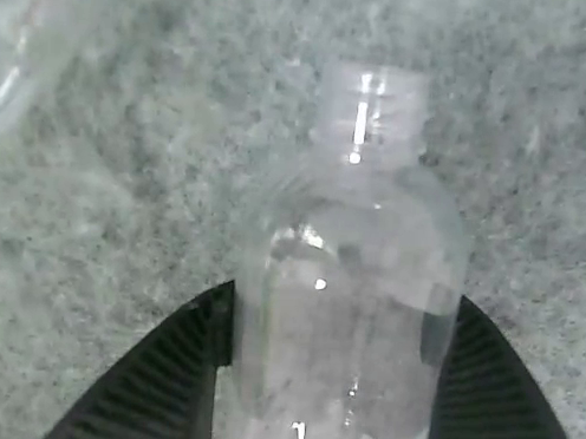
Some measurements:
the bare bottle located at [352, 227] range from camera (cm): 12.3
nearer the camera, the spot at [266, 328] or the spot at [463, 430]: spot at [463, 430]
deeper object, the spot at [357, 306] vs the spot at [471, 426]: spot at [357, 306]
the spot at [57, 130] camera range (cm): 12.0
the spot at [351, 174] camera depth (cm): 11.9
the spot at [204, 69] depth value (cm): 11.7
